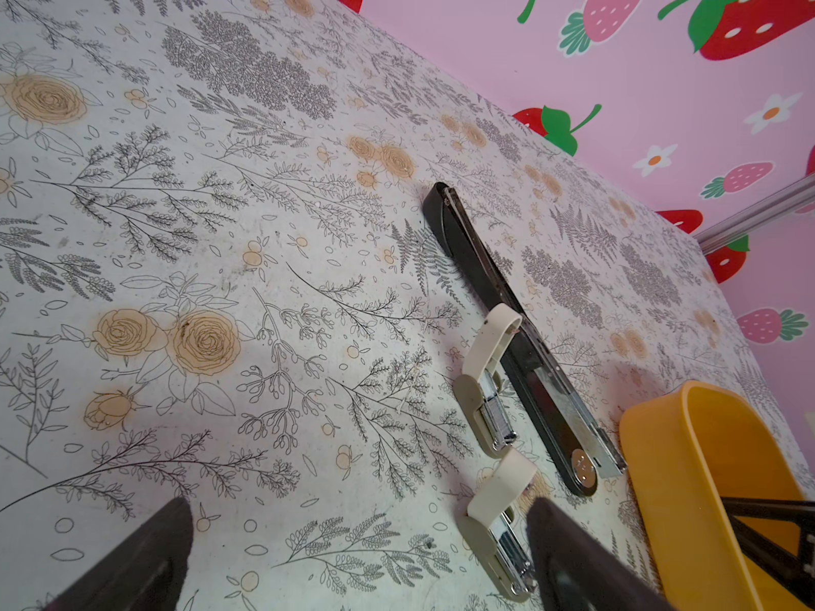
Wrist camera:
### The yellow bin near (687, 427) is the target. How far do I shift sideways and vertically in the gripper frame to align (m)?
0.271 right; 0.112 down

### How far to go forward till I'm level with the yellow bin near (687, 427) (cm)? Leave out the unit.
15.0

